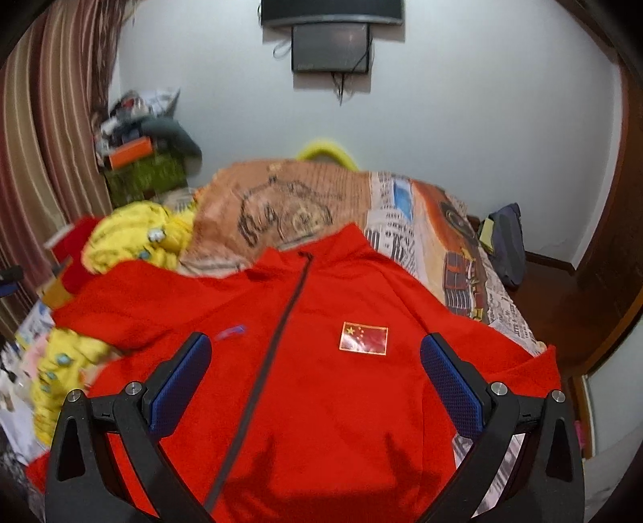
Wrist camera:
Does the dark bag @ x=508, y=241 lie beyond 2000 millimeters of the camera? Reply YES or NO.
NO
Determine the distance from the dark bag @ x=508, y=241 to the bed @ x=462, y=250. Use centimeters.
95.9 centimeters
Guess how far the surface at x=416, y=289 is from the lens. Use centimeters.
33.7 centimeters
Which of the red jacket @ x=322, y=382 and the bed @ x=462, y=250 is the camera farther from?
the bed
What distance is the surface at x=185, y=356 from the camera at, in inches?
3.4 inches
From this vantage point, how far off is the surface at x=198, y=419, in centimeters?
20.2 centimeters
